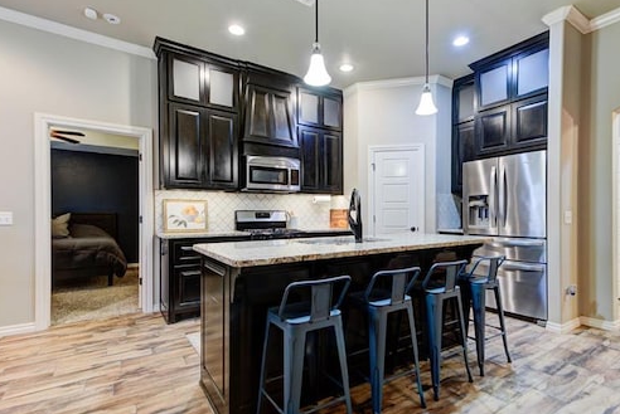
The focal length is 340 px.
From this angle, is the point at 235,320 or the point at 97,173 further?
the point at 97,173

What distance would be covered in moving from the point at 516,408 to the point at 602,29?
3700mm

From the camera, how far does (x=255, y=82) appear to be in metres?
4.44

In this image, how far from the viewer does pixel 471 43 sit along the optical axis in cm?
378

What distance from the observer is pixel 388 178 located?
4849 millimetres

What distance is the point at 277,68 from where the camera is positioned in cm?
452

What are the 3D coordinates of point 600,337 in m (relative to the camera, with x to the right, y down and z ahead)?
(2.76, 1.25, 2.98)

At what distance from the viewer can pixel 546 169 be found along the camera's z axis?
334 centimetres

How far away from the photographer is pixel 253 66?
441 centimetres

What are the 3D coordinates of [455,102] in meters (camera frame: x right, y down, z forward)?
(2.11, -1.50, 4.81)

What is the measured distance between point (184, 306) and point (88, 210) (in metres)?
5.11

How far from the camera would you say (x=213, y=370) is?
2.08 metres

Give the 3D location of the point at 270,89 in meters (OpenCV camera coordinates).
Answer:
(-0.51, -1.53, 4.53)

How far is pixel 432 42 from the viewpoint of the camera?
3.77 metres

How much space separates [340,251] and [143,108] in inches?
128

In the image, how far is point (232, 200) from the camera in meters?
4.58

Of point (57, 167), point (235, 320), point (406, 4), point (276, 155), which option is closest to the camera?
point (235, 320)

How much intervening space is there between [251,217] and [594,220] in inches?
155

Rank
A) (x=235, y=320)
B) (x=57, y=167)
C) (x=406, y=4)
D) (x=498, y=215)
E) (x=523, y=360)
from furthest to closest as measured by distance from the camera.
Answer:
(x=57, y=167) > (x=498, y=215) > (x=406, y=4) > (x=523, y=360) > (x=235, y=320)

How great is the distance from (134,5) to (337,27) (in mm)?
1908

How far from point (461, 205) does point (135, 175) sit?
698 centimetres

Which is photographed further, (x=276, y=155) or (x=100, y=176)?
(x=100, y=176)

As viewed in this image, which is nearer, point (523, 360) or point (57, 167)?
point (523, 360)
